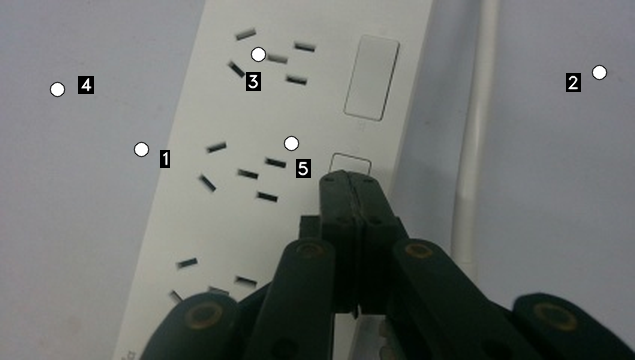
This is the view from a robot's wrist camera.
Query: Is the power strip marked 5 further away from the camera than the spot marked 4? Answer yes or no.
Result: no
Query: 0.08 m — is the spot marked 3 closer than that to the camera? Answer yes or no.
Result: no
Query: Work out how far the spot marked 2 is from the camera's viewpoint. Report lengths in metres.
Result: 0.131 m
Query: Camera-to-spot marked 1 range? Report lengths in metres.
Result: 0.150 m
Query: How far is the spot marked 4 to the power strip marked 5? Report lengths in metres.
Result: 0.126 m
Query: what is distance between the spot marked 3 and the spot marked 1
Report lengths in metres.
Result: 0.073 m
